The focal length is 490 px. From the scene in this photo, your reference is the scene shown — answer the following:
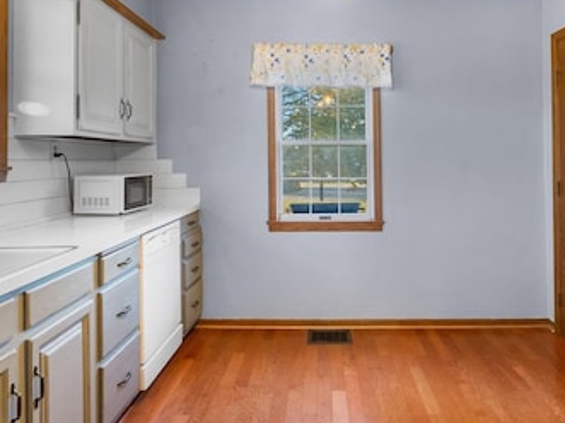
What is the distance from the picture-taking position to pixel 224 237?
3.85m

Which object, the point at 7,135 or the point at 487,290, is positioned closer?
the point at 7,135

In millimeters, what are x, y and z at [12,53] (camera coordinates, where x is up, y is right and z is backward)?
(826, -1378, -2595)

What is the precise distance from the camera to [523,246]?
3633 mm

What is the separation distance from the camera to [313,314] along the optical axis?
3.83m

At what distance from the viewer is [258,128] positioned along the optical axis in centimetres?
374

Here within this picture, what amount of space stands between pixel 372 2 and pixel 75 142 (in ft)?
7.58

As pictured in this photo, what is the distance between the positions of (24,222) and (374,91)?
2.42 meters

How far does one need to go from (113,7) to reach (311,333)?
2.58 m

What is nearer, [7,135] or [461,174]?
[7,135]

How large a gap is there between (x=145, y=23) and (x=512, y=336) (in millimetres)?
3415

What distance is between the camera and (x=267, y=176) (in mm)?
3767

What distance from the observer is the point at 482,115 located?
3.54 m

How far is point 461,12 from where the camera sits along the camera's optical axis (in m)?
3.47

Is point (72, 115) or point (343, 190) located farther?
point (343, 190)

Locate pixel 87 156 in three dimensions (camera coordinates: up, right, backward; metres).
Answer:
(0.39, -1.29, -3.41)

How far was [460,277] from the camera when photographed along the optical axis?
3.70 meters

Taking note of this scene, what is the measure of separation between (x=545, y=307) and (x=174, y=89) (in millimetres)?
3266

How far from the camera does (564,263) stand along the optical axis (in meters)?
3.36

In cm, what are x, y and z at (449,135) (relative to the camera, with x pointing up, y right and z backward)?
(58, 127, -358)

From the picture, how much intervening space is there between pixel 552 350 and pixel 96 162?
333 centimetres
